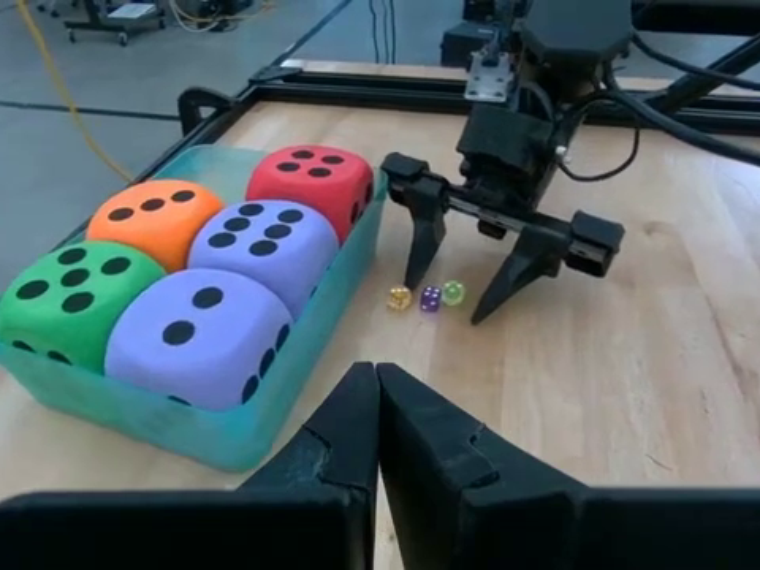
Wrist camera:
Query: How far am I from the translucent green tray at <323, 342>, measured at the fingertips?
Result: 24.3 cm
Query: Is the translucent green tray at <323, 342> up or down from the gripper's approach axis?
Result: down
